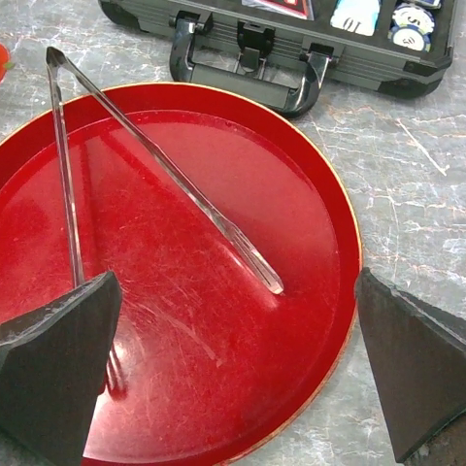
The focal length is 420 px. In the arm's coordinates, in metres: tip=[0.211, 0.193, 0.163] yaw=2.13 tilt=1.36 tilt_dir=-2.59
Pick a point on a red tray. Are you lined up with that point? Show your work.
Red tray: pixel (227, 349)
Spot straight below the gripper: (235, 360)
Offset right in the image ≈ -0.006 m
Offset up in the image ≈ 0.007 m
Image right, in the arm's axes = (cos(yaw), sin(yaw)) = (cos(2.13), sin(2.13)) = (-0.531, 0.848)
Image up, in the arm's axes = (-sin(yaw), cos(yaw)) = (-0.848, -0.531)
Move = offset right × image right + offset up × image up = -0.006 × (-0.531, 0.848) + 0.007 × (-0.848, -0.531) = (-0.003, -0.009) m
New position = tip + move = (0.211, 0.193) + (-0.003, -0.009) = (0.208, 0.184) m
Distance to move = √((-0.003)² + (-0.009)²) = 0.009 m
Lined up (within 0.02 m)? 0.009 < 0.02, so yes
